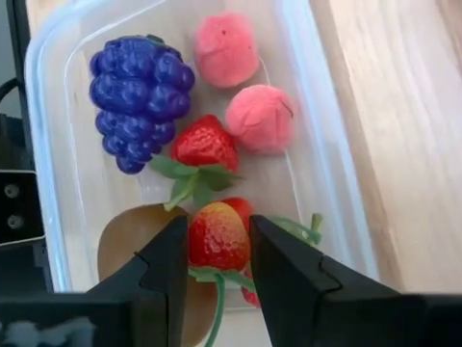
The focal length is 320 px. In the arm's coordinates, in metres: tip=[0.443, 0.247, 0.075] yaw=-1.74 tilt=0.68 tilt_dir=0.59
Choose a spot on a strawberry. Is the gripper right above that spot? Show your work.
Strawberry: pixel (204, 145)
Where the gripper would land: (220, 229)
Offset right in the image ≈ -0.016 m
Offset up in the image ≈ 0.034 m
Image right, in the arm's axes = (cos(yaw), sin(yaw)) = (cos(-1.74), sin(-1.74)) = (-0.168, -0.986)
Image up, in the arm's axes = (-sin(yaw), cos(yaw)) = (0.986, -0.168)
Move = offset right · image right + offset up · image up = -0.016 · (-0.168, -0.986) + 0.034 · (0.986, -0.168) = (0.036, 0.010) m
Target = tip + move = (0.443, 0.247) + (0.036, 0.010) = (0.479, 0.257) m
Distance to move = √(0.036² + 0.010²) = 0.037 m
Lined up (within 0.02 m)? 0.037 ≥ 0.02, so no
